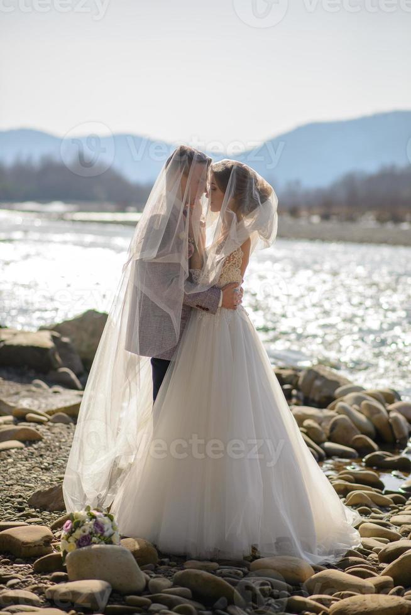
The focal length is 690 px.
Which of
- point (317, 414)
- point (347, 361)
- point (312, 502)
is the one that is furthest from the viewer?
point (347, 361)

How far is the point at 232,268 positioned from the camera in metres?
4.29

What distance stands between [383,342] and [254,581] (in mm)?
11449

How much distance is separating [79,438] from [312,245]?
38420 mm

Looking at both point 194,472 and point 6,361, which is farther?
point 6,361

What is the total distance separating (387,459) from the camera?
23.1ft

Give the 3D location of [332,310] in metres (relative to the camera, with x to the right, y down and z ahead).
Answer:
(3.47, 0.08, 18.92)

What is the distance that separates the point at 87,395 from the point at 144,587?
1.37 m

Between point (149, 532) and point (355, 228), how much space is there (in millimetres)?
49980

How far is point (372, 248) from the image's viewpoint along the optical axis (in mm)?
38375

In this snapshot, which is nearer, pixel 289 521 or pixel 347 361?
pixel 289 521

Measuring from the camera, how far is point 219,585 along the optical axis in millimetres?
3396

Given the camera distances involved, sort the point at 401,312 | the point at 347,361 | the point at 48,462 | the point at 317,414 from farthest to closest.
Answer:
the point at 401,312 → the point at 347,361 → the point at 317,414 → the point at 48,462

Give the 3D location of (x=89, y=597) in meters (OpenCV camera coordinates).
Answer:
(-0.53, 1.33, 3.18)

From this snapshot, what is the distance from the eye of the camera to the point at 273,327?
52.2 ft

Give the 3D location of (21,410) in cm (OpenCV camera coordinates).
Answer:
(-183, 103, 687)

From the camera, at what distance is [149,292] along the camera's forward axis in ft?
13.8

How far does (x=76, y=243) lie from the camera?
1499 inches

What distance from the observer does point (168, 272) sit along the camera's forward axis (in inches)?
165

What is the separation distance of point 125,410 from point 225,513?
91cm

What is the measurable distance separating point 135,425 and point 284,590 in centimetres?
134

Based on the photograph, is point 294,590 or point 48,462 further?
point 48,462

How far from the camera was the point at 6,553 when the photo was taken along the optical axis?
3.91 m
